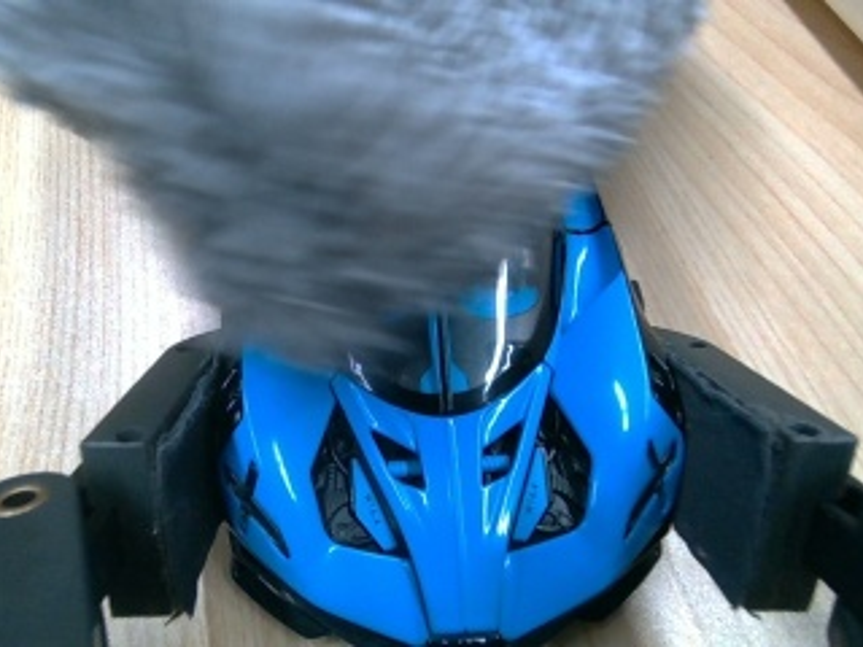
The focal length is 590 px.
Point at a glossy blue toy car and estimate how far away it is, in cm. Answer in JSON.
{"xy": [451, 475], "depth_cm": 6.9}
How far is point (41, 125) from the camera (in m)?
0.148
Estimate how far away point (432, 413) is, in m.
0.071
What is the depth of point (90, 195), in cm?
13.5
